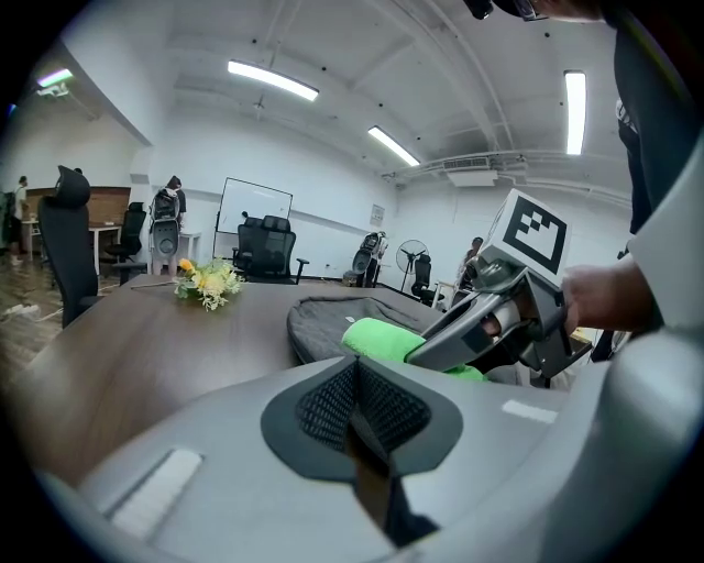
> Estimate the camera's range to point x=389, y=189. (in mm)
4273 mm
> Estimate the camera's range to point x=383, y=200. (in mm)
4235 mm
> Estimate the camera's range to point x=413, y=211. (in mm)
4072 mm
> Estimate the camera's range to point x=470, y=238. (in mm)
2936 mm
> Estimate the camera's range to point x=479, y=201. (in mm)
2781 mm
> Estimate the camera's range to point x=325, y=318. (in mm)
370 mm
